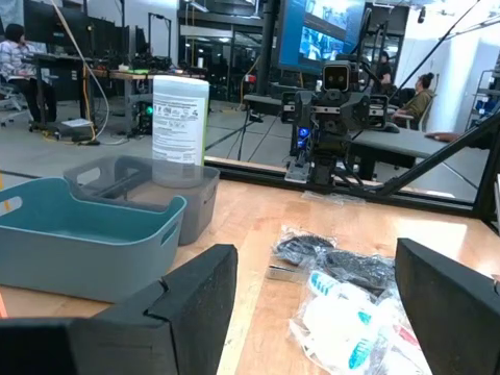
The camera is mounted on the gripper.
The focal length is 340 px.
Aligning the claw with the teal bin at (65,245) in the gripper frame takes 21.1 cm left and 9.6 cm down.
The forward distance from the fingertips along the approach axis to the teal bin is 17.4 cm.
